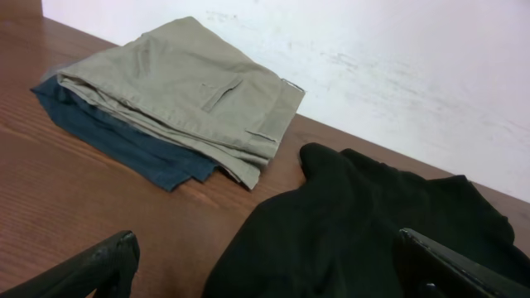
> What's the remaining forward stroke to the dark cloth seen at <166, 162> in inches? Round it. Answer in JSON.
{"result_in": 8}
> The dark cloth seen at <166, 162>, left or right of the fingertips, and how much in inches? Round it. Answer in JSON. Use signs: + is right.
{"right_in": -5}
